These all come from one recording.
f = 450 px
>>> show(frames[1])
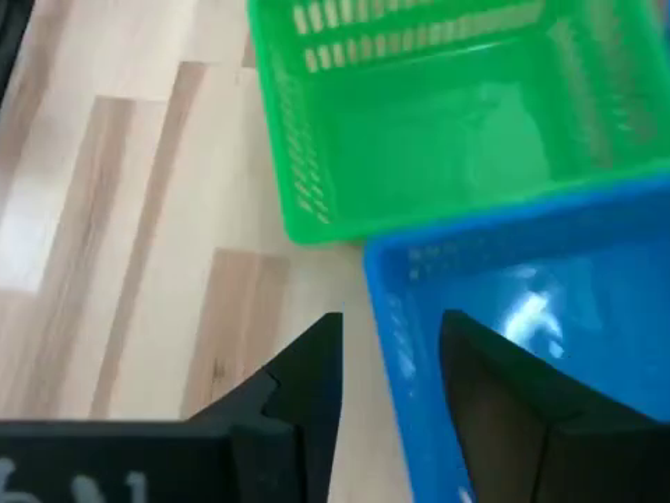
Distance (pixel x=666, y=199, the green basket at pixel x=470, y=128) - 98 mm
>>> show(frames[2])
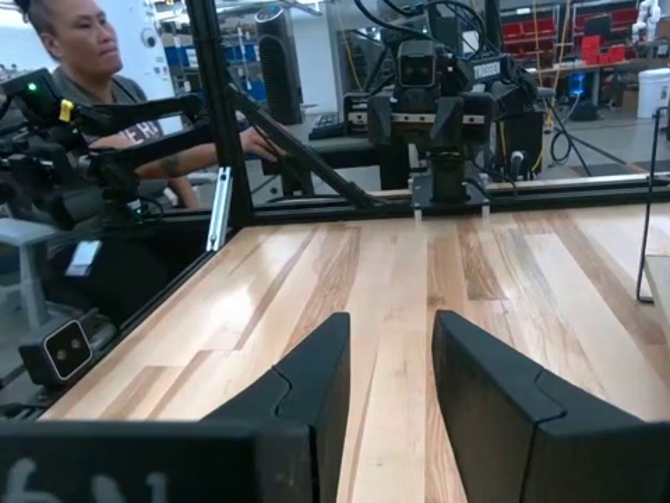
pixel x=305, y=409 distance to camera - 60 mm
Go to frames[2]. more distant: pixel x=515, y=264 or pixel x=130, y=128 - Pixel x=130, y=128
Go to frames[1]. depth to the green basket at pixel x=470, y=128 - 236 mm
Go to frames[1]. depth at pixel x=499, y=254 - 201 mm
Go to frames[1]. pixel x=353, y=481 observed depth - 206 mm
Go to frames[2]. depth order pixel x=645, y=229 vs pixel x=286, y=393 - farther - Pixel x=645, y=229
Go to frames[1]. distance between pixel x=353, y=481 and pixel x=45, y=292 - 189 mm
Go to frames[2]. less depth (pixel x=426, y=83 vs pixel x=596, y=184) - Pixel x=426, y=83
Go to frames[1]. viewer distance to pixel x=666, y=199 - 171 mm
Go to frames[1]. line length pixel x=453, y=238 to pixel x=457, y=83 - 113 mm
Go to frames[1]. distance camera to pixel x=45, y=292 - 244 mm
